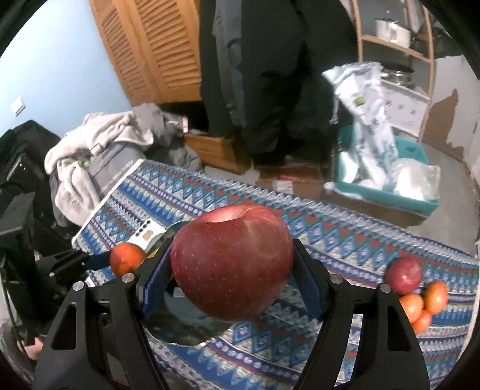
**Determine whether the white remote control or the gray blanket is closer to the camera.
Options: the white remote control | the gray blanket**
the white remote control

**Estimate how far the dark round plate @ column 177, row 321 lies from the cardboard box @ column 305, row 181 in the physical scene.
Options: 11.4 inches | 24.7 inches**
24.7 inches

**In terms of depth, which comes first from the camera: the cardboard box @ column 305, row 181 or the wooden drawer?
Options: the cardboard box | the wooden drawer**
the cardboard box

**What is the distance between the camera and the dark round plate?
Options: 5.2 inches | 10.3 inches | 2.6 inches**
10.3 inches

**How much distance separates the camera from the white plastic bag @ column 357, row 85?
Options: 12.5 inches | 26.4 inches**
12.5 inches

